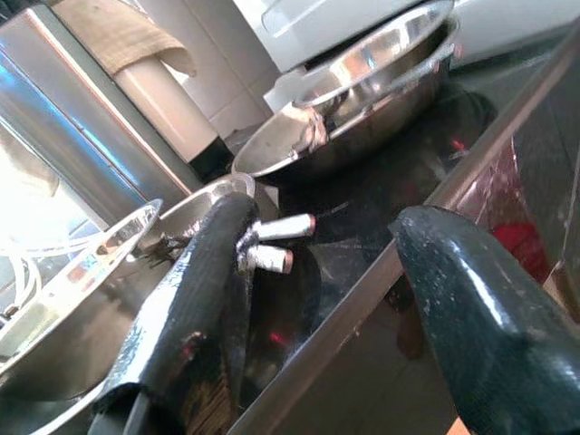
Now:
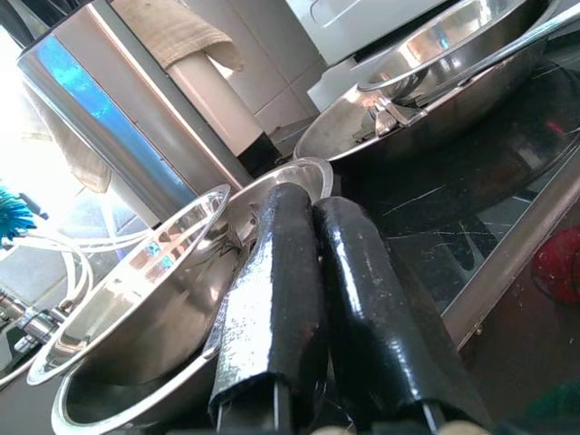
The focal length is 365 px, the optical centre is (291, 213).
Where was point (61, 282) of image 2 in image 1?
[9, 287]
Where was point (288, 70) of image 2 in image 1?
[245, 74]
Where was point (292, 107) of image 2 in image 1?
[249, 110]
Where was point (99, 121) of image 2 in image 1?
[43, 127]
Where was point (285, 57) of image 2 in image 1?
[242, 61]
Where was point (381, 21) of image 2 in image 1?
[328, 34]
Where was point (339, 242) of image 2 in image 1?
moved
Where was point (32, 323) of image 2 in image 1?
out of view
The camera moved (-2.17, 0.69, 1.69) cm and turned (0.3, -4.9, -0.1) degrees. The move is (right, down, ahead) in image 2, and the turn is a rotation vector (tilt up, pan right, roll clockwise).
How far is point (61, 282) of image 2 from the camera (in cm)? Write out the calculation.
Same point in image 1: (9, 287)
Lens distortion: small
Corrected for the turn = (9, 287) rotated by (-0.3, 4.9, 0.1) degrees = (55, 284)
Parallax in x = 55 - 61 = -6 px, too small to triangulate
Depth: about 55.8 cm
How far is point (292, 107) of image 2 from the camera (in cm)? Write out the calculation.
Same point in image 1: (249, 110)
Lens distortion: small
Corrected for the turn = (249, 110) rotated by (-0.3, 4.9, 0.1) degrees = (281, 113)
Parallax in x = 281 - 292 = -11 px
Pixels from centre = 281 - 291 = -10 px
Depth = (focal length * move right - pixels from centre * move ahead) / parallax = (365 * (-2.17) - (-10) * 1.69) / (-11) = (-792.05 - (-16.9)) / (-11) = -775.15 / (-11) = 70.5 cm
